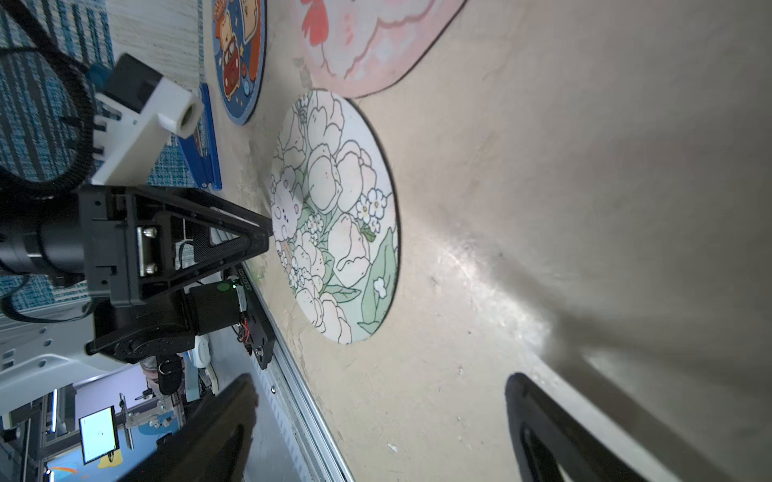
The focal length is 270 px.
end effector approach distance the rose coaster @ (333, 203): 127 mm
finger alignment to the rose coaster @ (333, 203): 36 mm left, 21 mm up
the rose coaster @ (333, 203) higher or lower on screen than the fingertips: higher
